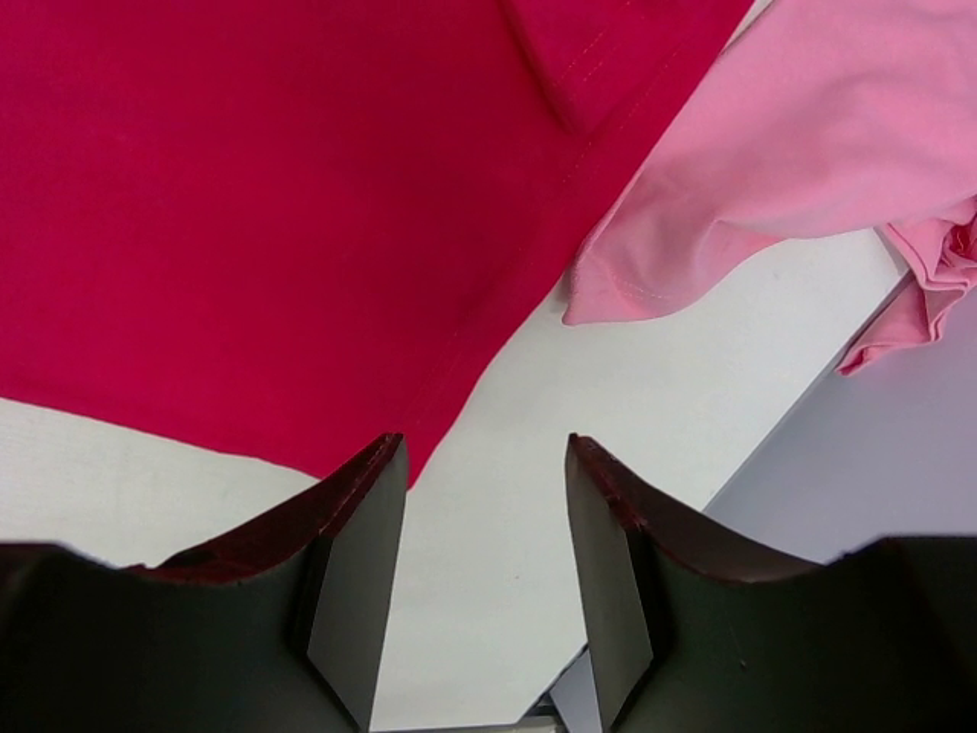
fingertips to the cloth seen at (832, 122) under 7.8 cm?
nope
